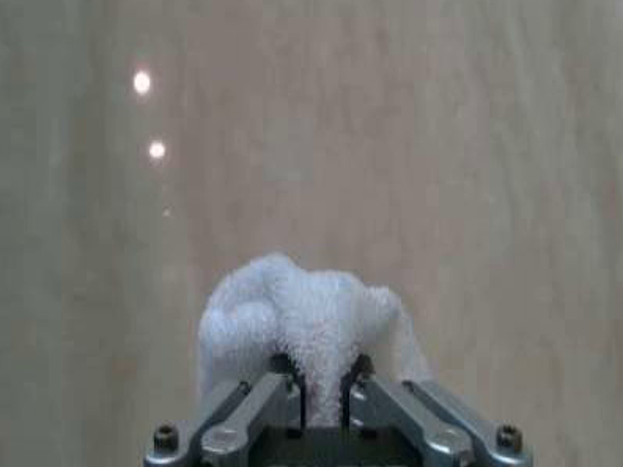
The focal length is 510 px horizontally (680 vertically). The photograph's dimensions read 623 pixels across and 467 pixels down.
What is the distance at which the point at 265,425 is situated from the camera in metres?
0.154

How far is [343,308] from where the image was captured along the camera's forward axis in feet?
0.659

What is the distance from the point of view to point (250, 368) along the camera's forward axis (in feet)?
0.662

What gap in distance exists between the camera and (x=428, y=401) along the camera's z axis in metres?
0.168

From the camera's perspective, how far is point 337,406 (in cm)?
18.8

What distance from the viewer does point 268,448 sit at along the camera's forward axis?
0.460ft

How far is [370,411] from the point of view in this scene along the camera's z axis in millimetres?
171
